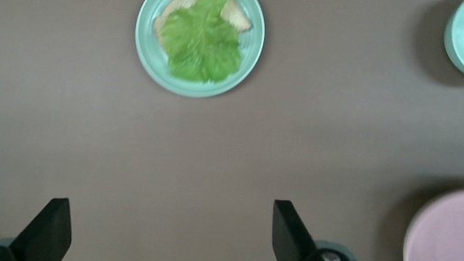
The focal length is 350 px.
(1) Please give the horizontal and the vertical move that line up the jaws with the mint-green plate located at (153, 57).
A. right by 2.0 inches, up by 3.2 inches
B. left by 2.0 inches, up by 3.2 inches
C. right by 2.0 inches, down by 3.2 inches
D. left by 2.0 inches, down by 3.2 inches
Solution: B.
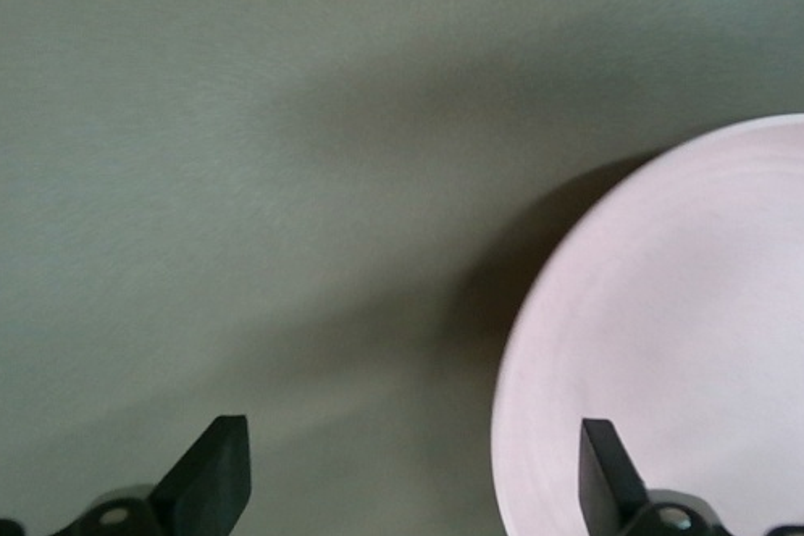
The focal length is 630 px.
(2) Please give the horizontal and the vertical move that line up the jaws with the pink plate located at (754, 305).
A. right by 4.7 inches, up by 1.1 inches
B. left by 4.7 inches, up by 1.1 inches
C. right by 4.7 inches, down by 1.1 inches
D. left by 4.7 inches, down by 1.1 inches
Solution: A.
